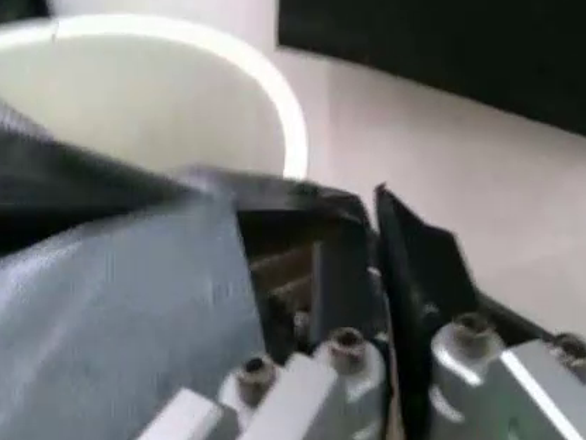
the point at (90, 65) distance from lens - 313 millimeters
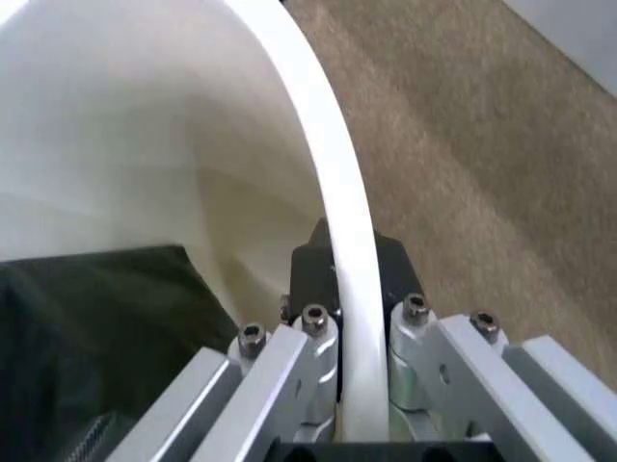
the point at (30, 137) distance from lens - 180 millimeters
